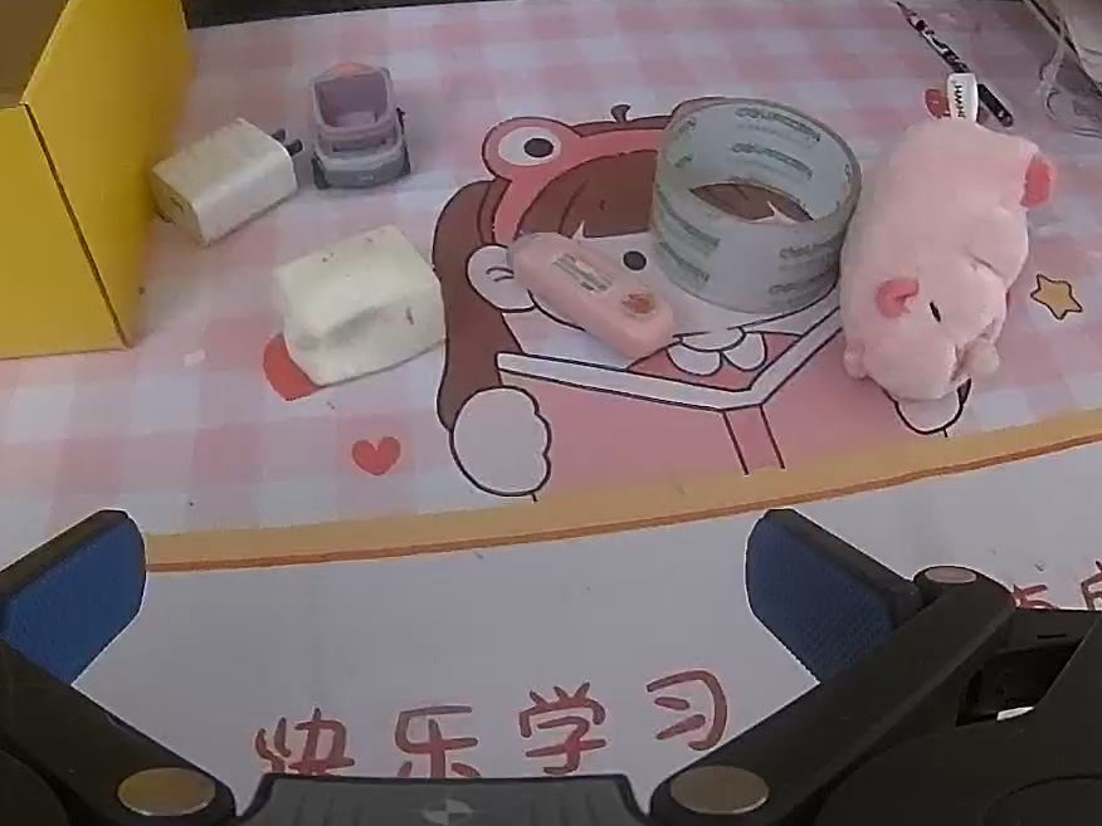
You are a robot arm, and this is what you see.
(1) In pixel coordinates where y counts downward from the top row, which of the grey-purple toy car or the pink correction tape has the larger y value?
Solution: the pink correction tape
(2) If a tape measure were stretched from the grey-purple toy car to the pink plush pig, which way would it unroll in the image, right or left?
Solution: right
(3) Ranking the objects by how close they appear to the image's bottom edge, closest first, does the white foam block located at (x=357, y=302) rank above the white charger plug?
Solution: yes
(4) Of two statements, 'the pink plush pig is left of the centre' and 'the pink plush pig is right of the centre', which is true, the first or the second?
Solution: the second
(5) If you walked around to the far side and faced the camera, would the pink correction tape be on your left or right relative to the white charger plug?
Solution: left
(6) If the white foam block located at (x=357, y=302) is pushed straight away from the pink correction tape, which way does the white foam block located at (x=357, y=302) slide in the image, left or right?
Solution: left
